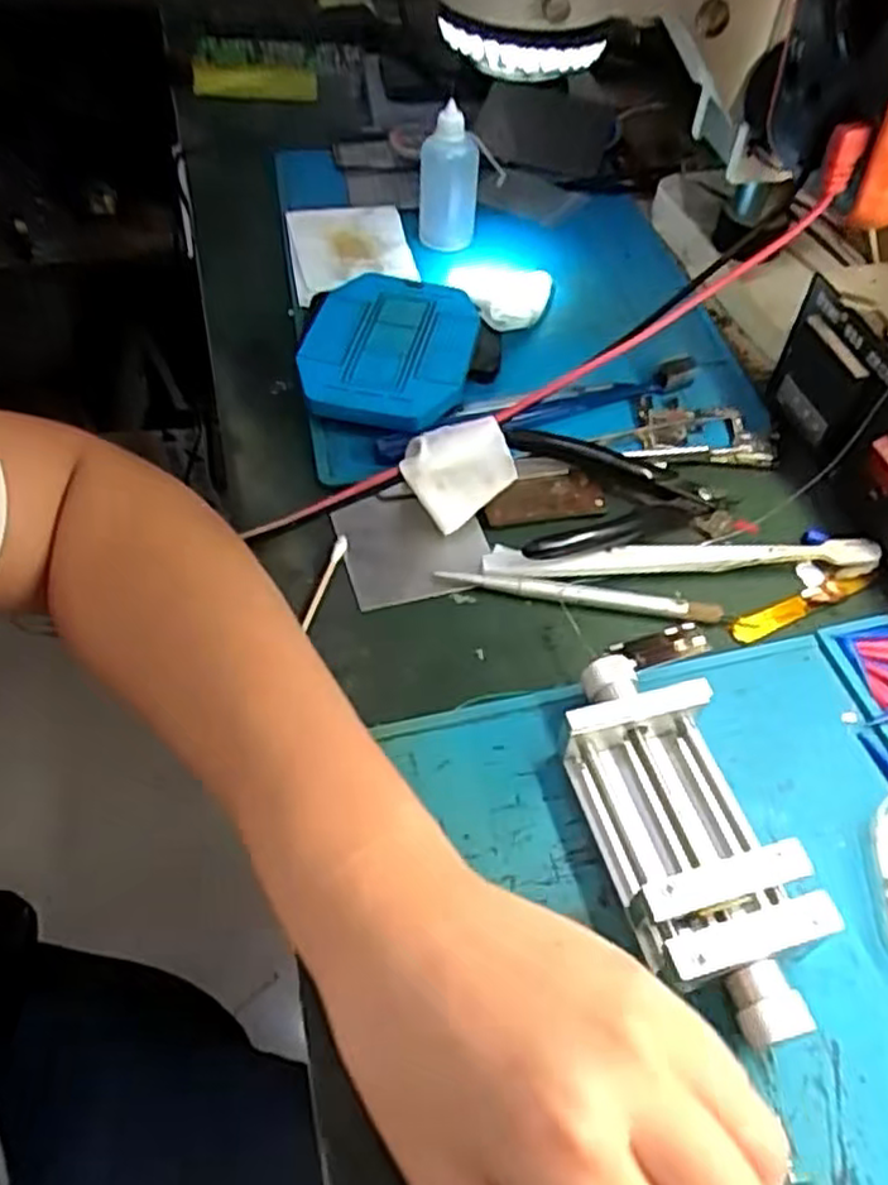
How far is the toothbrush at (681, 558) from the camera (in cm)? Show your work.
Opposite edges: (482, 563), (880, 555)
Physical span across the view ≈ 18.5 cm
Span in pixels = √((880 − 482)² + (563 − 555)²) = 398 px
Focal length ≈ 860 px
Distance = focal length × physical span ÷ span in pixels = 860 × 18.5 ÷ 398 = 40.0 cm
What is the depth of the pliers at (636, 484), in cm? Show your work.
Opposite edges: (505, 432), (710, 535)
Physical span across the view ≈ 11.2 cm
Span in pixels = √((710 − 505)² + (535 − 432)²) = 229 px
Distance = focal length × physical span ÷ span in pixels = 860 × 11.2 ÷ 229 = 42.1 cm
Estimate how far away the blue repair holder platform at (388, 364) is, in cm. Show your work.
Opposite edges: (296, 355), (473, 355)
Physical span across the view ≈ 9.8 cm
Span in pixels = 473 − 296 = 177 px
Distance = focal length × physical span ÷ span in pixels = 860 × 9.8 ÷ 177 = 47.6 cm
